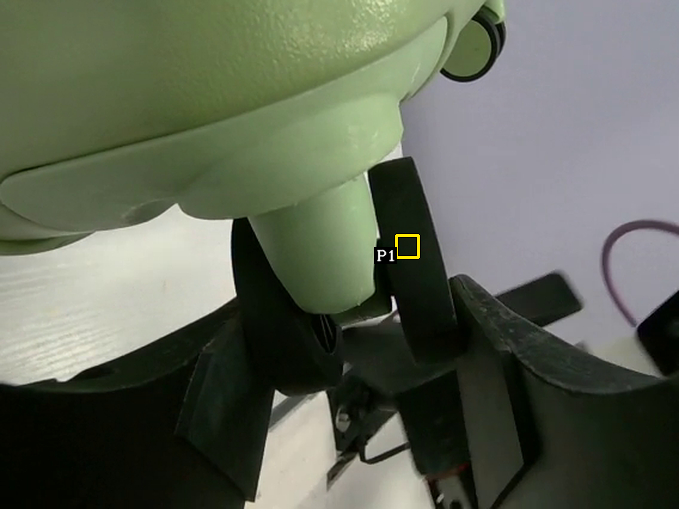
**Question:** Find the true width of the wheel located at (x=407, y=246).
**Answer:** 1.3 centimeters

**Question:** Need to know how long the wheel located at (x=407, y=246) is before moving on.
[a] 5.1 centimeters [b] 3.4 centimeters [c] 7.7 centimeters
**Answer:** a

